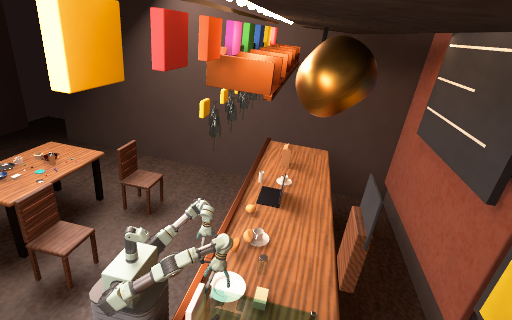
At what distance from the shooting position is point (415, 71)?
444.7 cm

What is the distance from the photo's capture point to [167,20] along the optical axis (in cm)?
98.0

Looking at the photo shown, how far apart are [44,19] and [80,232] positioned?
3070 millimetres

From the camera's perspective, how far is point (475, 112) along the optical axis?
2.689 meters

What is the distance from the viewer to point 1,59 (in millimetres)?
5801

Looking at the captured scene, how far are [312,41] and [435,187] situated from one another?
2.756m

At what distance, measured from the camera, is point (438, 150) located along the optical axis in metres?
3.260

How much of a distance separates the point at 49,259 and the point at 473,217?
14.320 ft

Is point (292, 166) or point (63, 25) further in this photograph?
point (292, 166)

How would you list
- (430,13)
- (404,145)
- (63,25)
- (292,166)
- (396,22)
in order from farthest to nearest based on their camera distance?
(404,145), (292,166), (396,22), (430,13), (63,25)

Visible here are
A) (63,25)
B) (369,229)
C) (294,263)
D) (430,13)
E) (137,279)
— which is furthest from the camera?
(294,263)

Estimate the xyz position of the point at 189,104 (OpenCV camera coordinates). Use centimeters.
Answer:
(-122.9, -102.5, 539.4)

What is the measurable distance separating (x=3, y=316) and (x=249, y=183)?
8.490ft

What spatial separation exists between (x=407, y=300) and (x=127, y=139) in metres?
5.480

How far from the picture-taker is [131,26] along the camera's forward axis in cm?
504.9

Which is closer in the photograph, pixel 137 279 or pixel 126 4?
pixel 137 279

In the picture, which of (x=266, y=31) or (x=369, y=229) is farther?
(x=266, y=31)

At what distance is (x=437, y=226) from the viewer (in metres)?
3.129

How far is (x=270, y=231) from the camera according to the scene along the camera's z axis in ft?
8.414

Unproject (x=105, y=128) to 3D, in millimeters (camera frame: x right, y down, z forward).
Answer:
(-3076, -644, 5967)

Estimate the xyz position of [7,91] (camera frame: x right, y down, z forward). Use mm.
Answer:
(-5135, -1416, 6033)

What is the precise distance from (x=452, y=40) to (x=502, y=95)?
142.6 centimetres

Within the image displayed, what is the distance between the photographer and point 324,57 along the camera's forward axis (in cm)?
106.6
